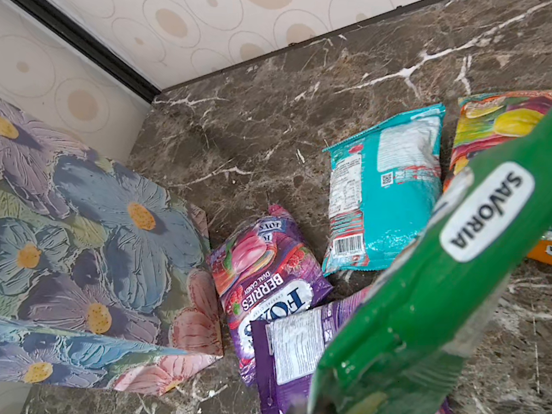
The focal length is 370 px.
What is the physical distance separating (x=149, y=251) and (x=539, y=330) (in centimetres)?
37.4

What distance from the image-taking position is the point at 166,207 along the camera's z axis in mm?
486

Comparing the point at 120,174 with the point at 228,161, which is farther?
the point at 228,161

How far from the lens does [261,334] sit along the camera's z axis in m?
0.368

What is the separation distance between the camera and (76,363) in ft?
1.253

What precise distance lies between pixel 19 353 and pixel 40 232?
0.346 ft

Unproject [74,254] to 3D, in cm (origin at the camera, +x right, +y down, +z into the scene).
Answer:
(-17.8, 4.0, 34.9)

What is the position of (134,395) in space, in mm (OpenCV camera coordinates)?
(-182, 232, 499)

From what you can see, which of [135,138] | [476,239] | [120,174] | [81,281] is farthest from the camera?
[135,138]

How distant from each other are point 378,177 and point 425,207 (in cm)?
5.5

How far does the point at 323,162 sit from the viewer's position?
0.452 meters

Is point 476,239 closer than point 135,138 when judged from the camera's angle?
Yes

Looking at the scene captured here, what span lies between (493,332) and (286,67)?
18.10 inches

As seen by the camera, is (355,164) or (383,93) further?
(383,93)

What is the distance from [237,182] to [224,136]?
104 mm

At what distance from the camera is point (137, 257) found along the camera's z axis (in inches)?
15.88

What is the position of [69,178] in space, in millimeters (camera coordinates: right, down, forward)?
(-199, -26, 382)

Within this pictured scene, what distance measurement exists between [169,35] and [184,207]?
373 mm

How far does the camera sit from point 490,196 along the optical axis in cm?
8.1

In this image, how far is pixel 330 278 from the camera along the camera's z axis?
379 mm

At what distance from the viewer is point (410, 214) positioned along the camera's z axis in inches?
12.13

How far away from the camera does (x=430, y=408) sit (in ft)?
0.325

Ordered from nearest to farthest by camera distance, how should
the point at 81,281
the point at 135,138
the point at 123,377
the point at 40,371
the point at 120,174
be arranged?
the point at 81,281 → the point at 40,371 → the point at 123,377 → the point at 120,174 → the point at 135,138
